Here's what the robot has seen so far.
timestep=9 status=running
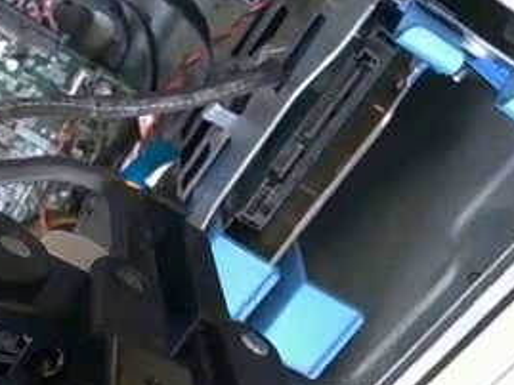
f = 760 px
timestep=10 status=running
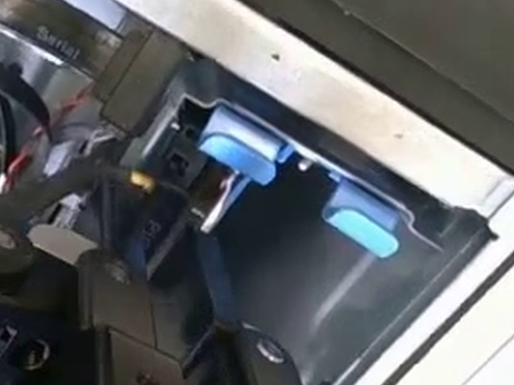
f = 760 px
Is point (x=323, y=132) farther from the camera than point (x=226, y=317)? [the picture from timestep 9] yes
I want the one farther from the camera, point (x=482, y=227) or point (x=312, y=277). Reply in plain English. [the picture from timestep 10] Point (x=312, y=277) is the farther one.
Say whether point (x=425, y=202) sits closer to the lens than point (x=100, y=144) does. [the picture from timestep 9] yes
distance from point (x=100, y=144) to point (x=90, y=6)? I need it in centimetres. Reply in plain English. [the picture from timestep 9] Somewhere around 6.0 cm.
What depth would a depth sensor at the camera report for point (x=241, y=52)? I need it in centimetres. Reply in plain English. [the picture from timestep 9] That's 25.1 cm.
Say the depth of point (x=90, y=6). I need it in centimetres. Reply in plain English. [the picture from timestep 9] I'd say 31.0 cm.
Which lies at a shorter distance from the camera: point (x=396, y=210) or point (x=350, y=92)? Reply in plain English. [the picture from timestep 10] It's point (x=350, y=92).
